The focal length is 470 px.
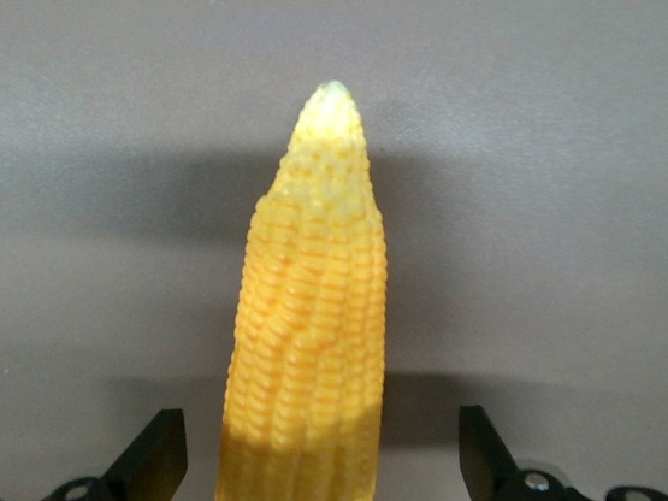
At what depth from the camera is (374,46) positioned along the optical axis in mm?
142

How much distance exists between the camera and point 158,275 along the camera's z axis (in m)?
0.161

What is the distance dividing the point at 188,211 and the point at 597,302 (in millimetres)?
138

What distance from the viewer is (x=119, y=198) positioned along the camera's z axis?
0.158 meters

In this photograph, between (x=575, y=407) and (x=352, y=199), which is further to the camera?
(x=575, y=407)

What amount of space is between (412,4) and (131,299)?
13.3 cm

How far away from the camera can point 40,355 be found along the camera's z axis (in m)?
0.170

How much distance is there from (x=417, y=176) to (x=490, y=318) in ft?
0.174

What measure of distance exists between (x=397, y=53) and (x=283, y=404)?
0.355 feet

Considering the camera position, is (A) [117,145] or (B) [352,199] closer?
(B) [352,199]

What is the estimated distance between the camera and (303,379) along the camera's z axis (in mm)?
123

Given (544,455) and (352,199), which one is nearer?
(352,199)

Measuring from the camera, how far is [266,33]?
0.145m

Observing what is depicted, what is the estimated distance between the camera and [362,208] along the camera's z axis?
125 mm

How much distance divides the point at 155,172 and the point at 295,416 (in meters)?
0.090

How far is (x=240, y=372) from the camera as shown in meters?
0.130

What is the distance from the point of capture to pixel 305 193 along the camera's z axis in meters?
0.123

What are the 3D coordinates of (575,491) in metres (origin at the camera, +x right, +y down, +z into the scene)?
(0.055, 0.055, 0.104)

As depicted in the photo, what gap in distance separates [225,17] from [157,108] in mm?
36

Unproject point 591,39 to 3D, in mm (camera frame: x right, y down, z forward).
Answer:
(78, -64, 136)

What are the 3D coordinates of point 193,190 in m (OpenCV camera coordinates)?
(-0.046, -0.020, 0.155)
